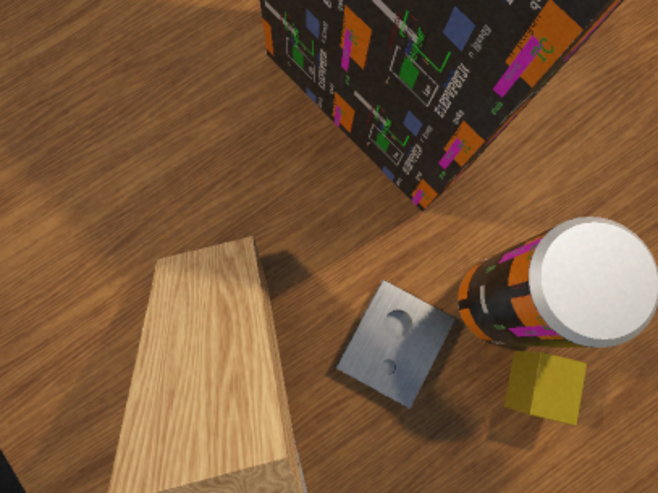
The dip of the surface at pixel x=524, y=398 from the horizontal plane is 89°.
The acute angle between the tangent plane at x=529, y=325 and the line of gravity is 0°.
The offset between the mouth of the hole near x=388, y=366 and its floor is 0.4 centimeters.
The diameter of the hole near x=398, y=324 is 2.0 centimeters.
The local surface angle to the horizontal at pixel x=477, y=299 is 90°.
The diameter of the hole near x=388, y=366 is 1.1 centimeters.
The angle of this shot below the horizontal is 78°.
